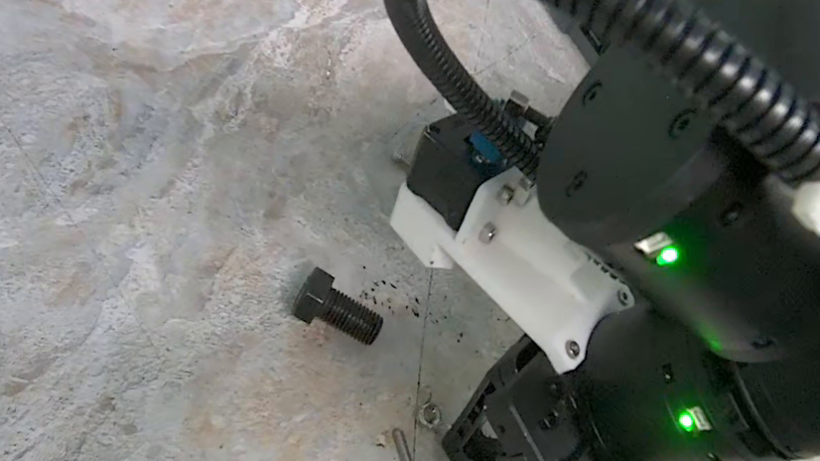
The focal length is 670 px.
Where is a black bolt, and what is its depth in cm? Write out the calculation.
Pixel: (326, 305)
Opposite edges: (302, 288), (375, 337)
Span in the image = sqrt((375 - 302)^2 + (337 - 288)^2) = 88 px
True span: about 4.1 cm
Depth = focal length * true span / span in the image = 670 * 4.1 / 88 = 31.2 cm
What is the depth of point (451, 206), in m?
0.234
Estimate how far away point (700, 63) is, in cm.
9.6
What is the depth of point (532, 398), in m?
0.217
